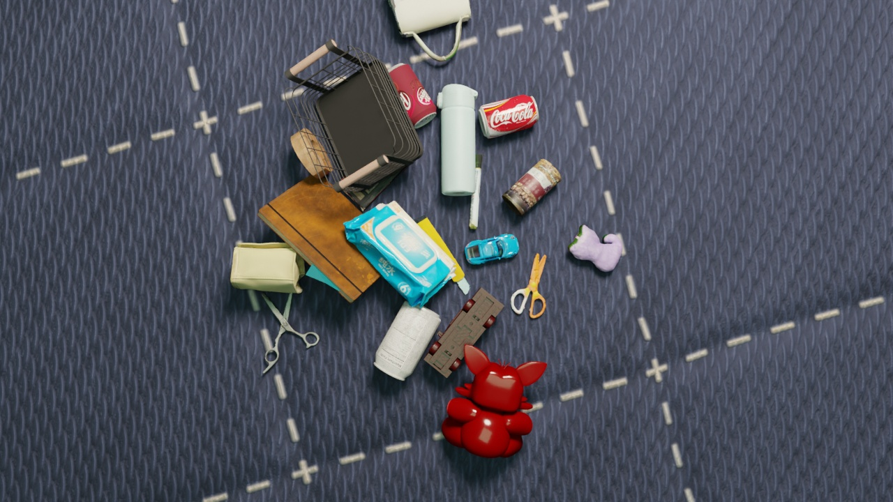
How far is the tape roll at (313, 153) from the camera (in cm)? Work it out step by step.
Edges: (296, 131), (326, 176)
Physical size parallel to the image plane ≈ 9.9 cm
Size in pixels = √((326 − 296)² + (176 − 131)²) = 54 px
Focal length ≈ 640 px
Depth = focal length × physical size ÷ size in pixels = 640 × 9.9 ÷ 54 = 117.3 cm
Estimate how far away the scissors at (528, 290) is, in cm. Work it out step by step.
Edges: (536, 254), (535, 319)
Physical size parallel to the image plane ≈ 12.5 cm
Size in pixels = √((536 − 535)² + (319 − 254)²) = 65 px
Depth = focal length × physical size ÷ size in pixels = 640 × 12.5 ÷ 65 = 123.1 cm
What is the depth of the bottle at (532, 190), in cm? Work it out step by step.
Edges: (511, 206), (554, 166)
Physical size parallel to the image plane ≈ 11.1 cm
Size in pixels = √((554 − 511)² + (206 − 166)²) = 59 px
Depth = focal length × physical size ÷ size in pixels = 640 × 11.1 ÷ 59 = 120.4 cm
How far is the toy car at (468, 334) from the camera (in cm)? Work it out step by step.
Edges: (492, 295), (433, 368)
Physical size parallel to the image plane ≈ 17.6 cm
Size in pixels = √((492 − 433)² + (368 − 295)²) = 94 px
Depth = focal length × physical size ÷ size in pixels = 640 × 17.6 ÷ 94 = 119.8 cm
